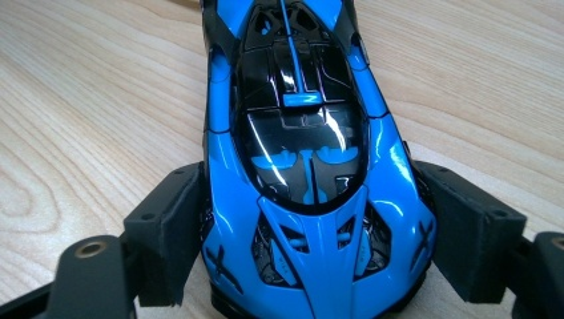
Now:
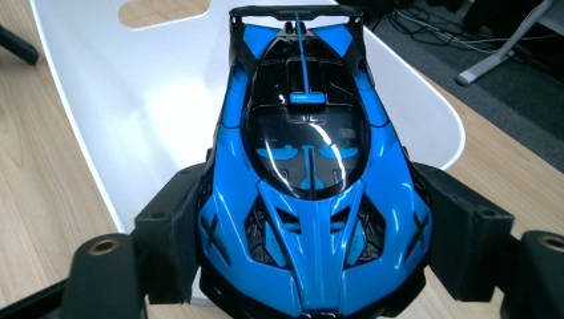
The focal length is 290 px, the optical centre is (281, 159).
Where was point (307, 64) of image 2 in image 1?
moved
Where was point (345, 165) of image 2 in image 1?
moved
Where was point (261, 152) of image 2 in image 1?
moved
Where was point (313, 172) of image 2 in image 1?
moved
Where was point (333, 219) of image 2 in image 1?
moved
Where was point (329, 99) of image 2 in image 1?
moved
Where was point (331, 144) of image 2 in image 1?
moved
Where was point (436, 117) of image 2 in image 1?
out of view
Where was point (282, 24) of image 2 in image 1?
out of view
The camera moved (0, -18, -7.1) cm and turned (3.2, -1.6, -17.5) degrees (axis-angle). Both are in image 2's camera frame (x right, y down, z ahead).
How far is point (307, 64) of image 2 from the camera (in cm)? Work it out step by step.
Same point in image 1: it moved, so can't triangulate
Estimated depth ≈ 8.6 cm
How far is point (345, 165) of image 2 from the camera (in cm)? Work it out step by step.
Same point in image 1: it moved, so can't triangulate
Estimated depth ≈ 7.5 cm
